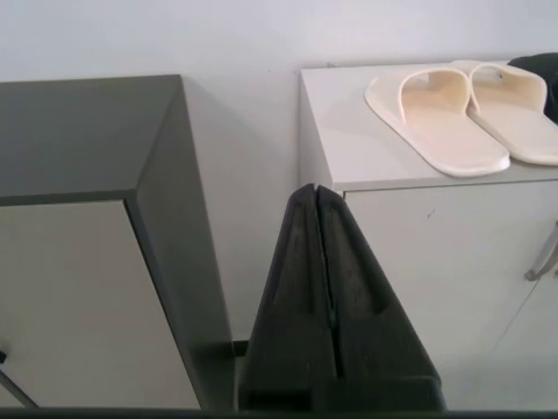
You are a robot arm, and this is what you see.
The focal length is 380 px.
> depth check: pixel (299, 23) vs pixel (95, 165), which is farther
pixel (299, 23)
> am i right that pixel (423, 211) is further from camera than pixel (194, 49)
no
> Depth estimate for pixel (115, 359), please. Round it.
approx. 48 centimetres
> What is the depth value of pixel (549, 91)? Round it.
approx. 41 centimetres
> From the camera, how far is pixel (512, 201)? Round it.
approx. 35 centimetres
